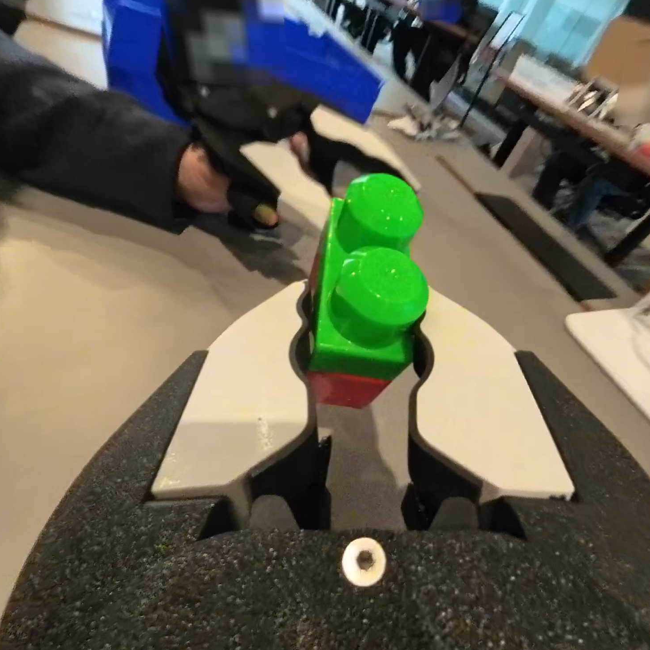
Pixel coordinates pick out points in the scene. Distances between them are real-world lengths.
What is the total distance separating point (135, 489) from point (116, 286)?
216mm

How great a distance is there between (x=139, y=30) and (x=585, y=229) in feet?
10.661

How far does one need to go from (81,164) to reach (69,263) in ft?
0.259

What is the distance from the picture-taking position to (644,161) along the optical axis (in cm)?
126.4

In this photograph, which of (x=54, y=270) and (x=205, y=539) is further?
(x=54, y=270)

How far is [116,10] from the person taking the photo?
1.049 feet

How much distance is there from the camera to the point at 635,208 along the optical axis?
203.7 cm

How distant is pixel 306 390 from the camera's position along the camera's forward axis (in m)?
0.082

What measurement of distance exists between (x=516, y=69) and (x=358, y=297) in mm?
2476

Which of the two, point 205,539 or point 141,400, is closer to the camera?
point 205,539

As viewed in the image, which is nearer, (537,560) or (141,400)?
(537,560)

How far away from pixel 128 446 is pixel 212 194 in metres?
0.246

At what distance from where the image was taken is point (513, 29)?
2.931 meters

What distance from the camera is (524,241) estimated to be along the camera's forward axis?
495 mm

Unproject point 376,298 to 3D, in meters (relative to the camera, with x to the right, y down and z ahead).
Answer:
(0.014, -0.007, 0.093)

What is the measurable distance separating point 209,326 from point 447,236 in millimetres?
317

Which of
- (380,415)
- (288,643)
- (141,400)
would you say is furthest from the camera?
(380,415)

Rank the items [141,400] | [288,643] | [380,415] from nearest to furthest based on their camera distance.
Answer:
[288,643] < [141,400] < [380,415]

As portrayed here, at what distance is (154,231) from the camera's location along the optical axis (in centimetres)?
29.3

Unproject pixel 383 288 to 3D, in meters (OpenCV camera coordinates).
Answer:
(0.016, -0.010, 0.094)

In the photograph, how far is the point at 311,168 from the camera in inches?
11.02

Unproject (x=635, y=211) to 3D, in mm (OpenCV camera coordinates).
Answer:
(1992, -729, 2054)

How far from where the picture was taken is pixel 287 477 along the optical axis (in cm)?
7.1
